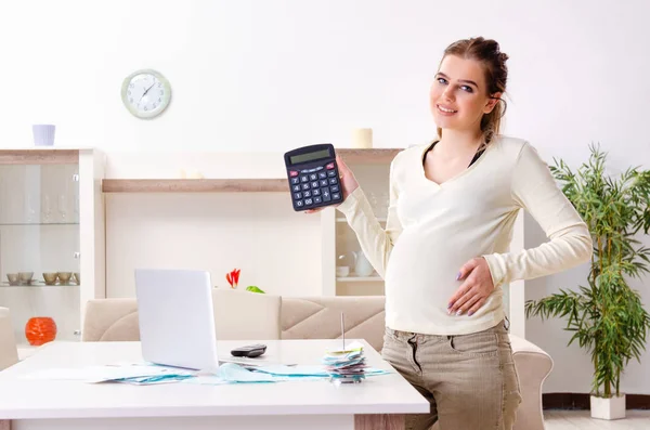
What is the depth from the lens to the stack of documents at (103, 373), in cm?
193.1
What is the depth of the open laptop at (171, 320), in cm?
194.5
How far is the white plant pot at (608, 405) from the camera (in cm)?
489.5
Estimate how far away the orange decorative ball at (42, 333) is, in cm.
480.5
